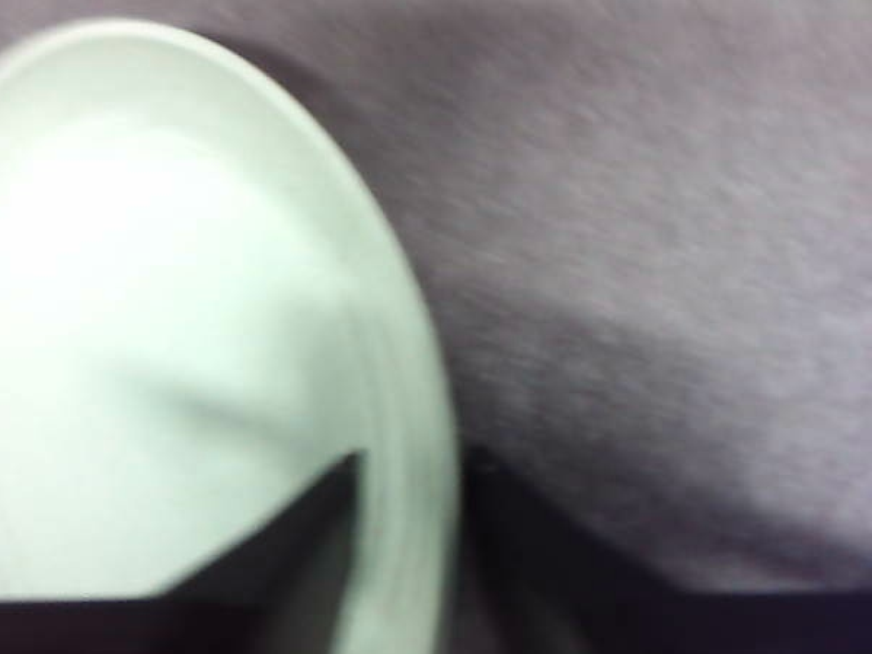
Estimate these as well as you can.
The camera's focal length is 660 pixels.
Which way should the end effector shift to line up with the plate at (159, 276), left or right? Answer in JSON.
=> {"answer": "left"}
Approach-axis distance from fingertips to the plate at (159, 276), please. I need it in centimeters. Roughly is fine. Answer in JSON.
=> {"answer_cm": 4}
